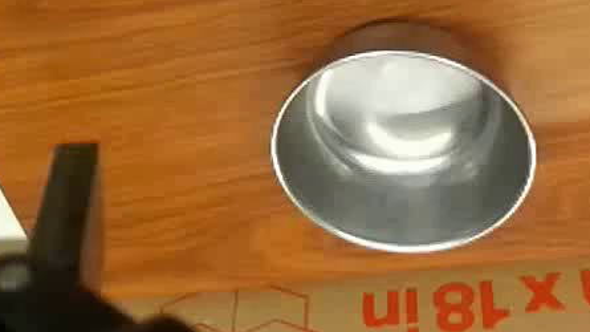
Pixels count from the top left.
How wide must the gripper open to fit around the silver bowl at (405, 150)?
11cm
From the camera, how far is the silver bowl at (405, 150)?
50cm
